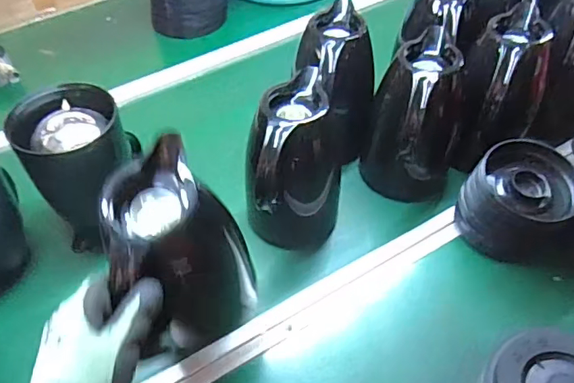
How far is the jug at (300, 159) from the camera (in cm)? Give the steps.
Endpoints: (306, 66), (306, 251)
Actual size ≈ 23.4 cm
Size in the image = 251 − 66 = 185 px
Focal length ≈ 500 px
Depth = focal length × actual size / size in the image = 500 × 23.4 / 185 = 63.2 cm
